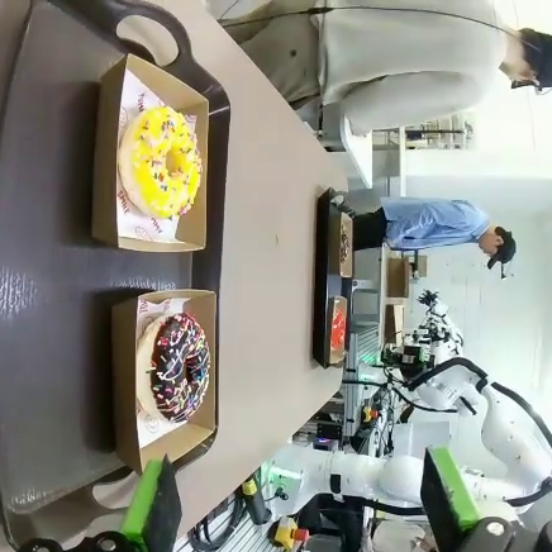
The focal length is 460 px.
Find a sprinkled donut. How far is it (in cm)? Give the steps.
Location: (177, 366)
Endpoints: (173, 315), (173, 420)
Size in pixels = 420 - 315 = 105 px
Physical size ≈ 9.0 cm
Distance = focal length * physical size / size in pixels = 460 * 9.0 / 105 = 39.4 cm
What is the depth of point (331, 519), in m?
3.351
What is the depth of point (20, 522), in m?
0.234
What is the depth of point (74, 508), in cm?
28.3
